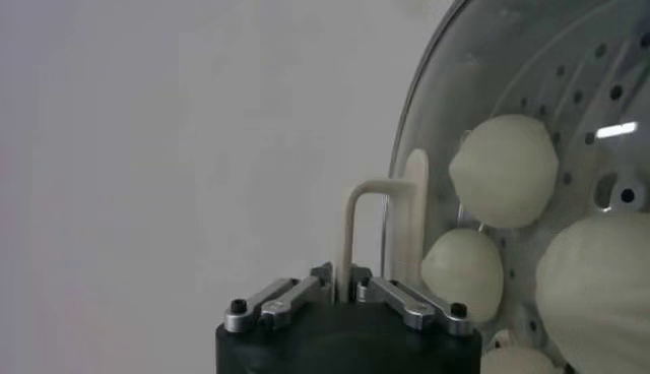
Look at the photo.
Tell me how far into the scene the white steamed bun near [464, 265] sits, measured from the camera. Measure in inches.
8.9 inches

